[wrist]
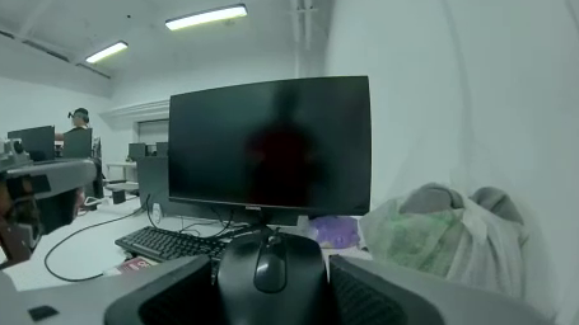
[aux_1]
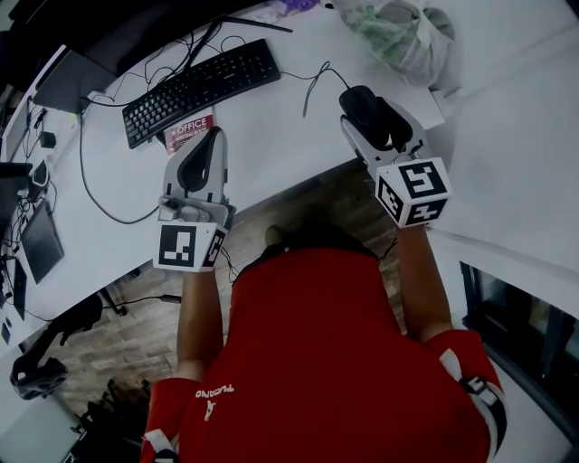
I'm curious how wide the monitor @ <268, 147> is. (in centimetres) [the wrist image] 35.9 cm.
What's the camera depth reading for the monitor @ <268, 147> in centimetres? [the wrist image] 52.0 cm.
